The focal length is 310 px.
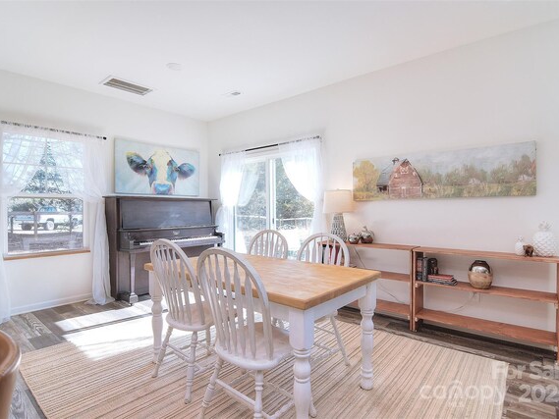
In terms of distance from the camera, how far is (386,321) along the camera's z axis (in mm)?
3160

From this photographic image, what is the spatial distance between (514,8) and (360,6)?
3.90ft

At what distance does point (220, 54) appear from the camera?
9.82 feet

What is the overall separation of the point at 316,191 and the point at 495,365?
7.77ft

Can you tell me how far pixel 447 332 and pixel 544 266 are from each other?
38.5 inches

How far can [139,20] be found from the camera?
2449mm

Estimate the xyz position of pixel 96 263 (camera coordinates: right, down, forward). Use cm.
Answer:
(-227, 67, 380)

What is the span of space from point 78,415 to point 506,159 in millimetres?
3613

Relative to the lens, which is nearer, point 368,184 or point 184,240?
point 368,184

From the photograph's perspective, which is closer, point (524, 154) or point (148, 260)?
point (524, 154)

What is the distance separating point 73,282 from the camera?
3785 millimetres

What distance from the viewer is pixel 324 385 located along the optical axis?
2.02 m

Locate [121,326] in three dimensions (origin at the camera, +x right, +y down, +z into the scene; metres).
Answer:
(-1.58, 1.17, 3.04)

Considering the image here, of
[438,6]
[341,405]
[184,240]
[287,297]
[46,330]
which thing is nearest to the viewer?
[287,297]

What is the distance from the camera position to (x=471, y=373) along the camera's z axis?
214cm

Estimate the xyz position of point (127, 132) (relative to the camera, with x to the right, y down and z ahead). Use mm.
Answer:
(-2131, -1073, 4270)

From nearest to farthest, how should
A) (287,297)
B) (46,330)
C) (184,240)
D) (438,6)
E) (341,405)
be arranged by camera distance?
(287,297)
(341,405)
(438,6)
(46,330)
(184,240)

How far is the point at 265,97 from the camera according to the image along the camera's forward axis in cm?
417

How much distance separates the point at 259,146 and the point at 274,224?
1.15 metres

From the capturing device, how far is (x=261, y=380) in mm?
1514

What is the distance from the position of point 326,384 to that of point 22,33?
3740mm

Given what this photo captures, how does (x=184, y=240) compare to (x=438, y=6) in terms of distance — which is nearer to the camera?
(x=438, y=6)

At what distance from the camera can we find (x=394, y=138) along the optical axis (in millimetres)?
3271
